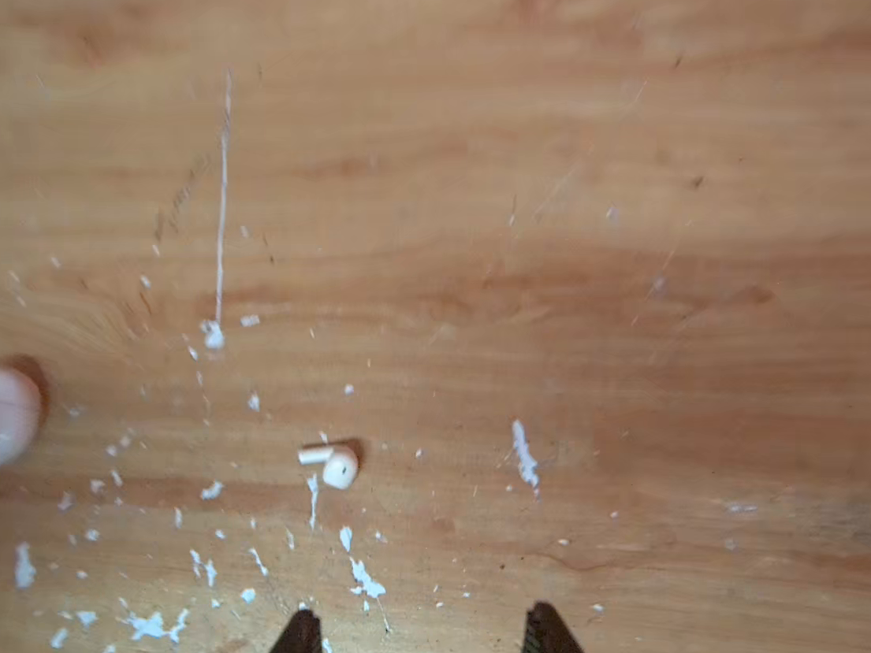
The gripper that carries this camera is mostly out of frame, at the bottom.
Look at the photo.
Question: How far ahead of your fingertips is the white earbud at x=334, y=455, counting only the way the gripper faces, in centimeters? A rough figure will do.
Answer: 14 cm

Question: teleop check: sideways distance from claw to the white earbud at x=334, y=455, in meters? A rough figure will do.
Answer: left by 0.05 m

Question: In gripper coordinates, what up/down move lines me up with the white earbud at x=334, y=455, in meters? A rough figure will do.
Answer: down by 0.08 m

